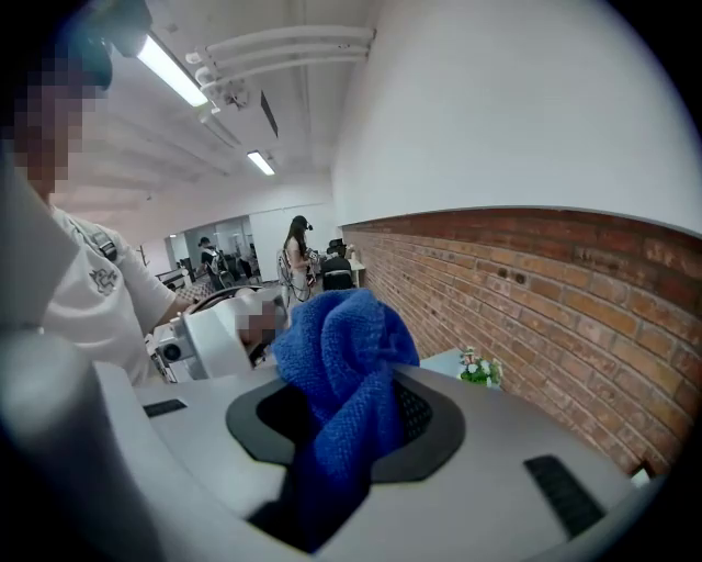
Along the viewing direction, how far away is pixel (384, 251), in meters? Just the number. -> 1.66
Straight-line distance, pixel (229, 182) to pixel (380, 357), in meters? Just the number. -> 5.69
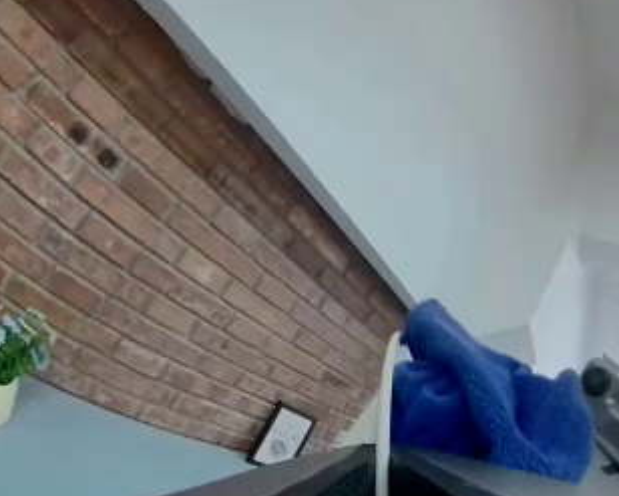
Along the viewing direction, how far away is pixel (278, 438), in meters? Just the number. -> 0.78
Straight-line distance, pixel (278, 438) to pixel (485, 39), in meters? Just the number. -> 1.33
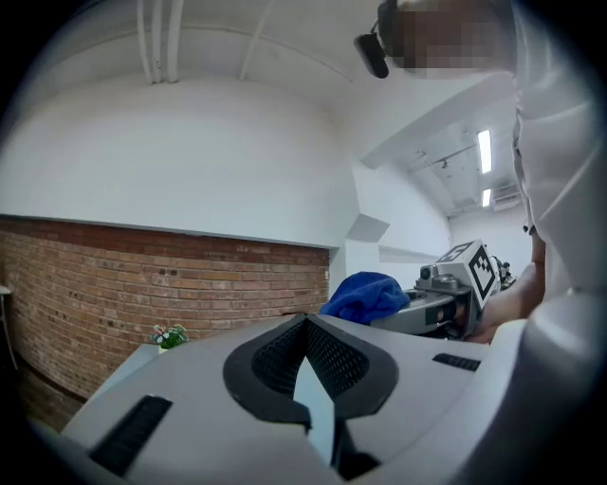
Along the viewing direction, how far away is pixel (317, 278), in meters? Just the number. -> 1.06
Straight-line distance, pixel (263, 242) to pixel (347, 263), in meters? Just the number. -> 0.60
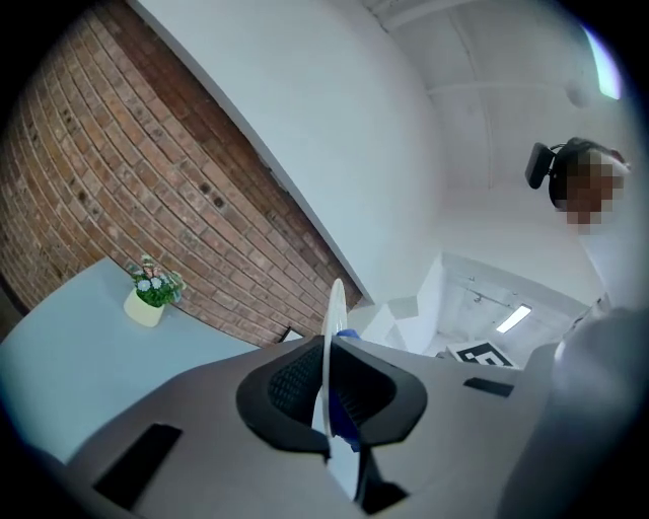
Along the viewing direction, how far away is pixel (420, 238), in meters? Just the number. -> 1.19
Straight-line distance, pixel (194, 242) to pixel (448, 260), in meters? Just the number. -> 1.69
